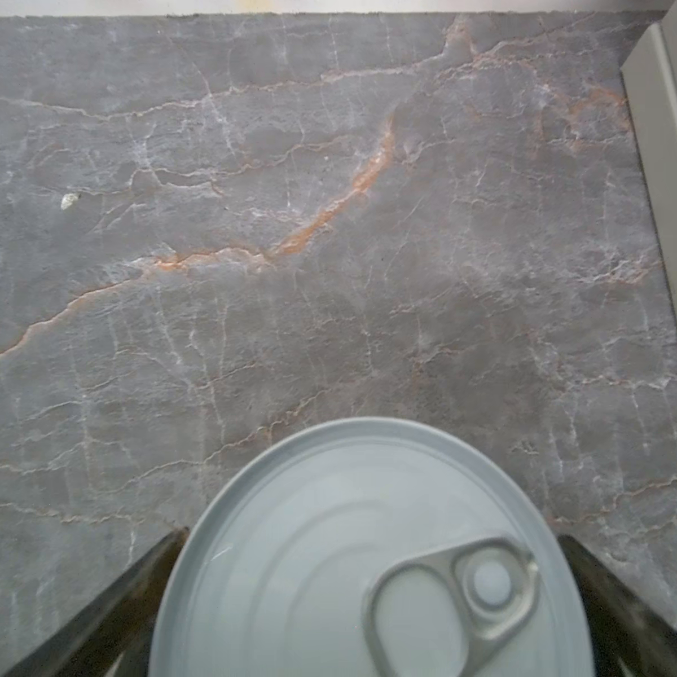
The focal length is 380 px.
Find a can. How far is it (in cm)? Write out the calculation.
Pixel: (373, 558)
Edges: (184, 547), (558, 547)
Apparent span = 558 - 184 = 374 px
Physical span ≈ 7.1 cm
Depth = focal length · physical span / apparent span = 380 · 7.1 / 374 = 7.2 cm
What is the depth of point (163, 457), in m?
0.132
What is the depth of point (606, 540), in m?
0.124
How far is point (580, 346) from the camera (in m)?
0.140
